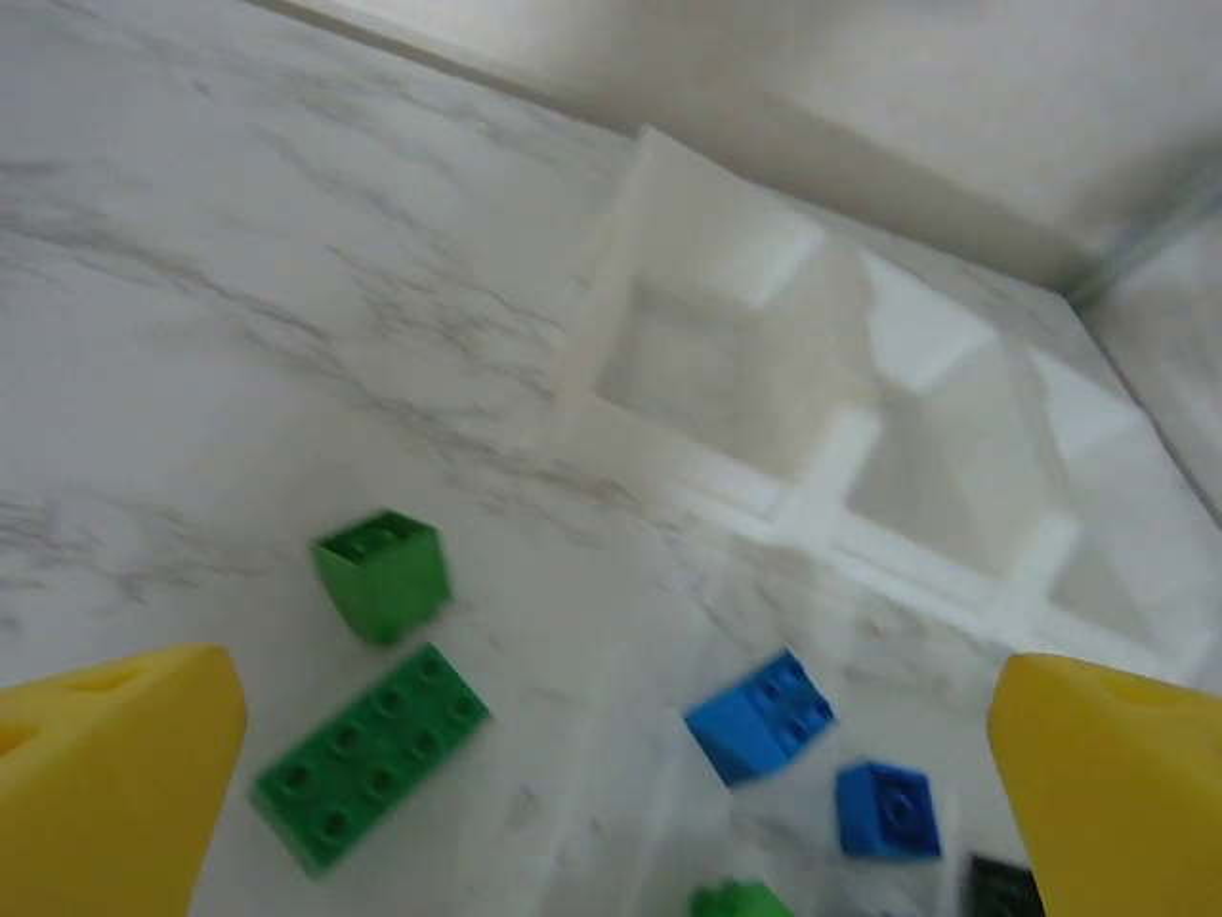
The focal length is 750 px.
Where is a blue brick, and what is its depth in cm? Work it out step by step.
Position in the image: (760, 715)
Opposite edges: (709, 757), (816, 687)
Span in pixels = √((816 - 709)² + (757 - 687)²) = 128 px
True span ≈ 4.8 cm
Distance = focal length · true span / span in pixels = 750 · 4.8 / 128 = 28.1 cm
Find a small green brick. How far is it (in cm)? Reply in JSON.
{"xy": [382, 570], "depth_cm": 23.5}
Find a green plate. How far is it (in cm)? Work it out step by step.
Position in the image: (367, 751)
Opposite edges: (335, 717), (403, 797)
Span in pixels = √((403 - 335)² + (797 - 717)²) = 105 px
True span ≈ 2.9 cm
Distance = focal length · true span / span in pixels = 750 · 2.9 / 105 = 20.7 cm
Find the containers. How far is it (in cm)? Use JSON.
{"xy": [821, 421], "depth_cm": 31.8}
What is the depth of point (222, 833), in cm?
20.3
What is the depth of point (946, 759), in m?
0.338
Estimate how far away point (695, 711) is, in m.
0.281
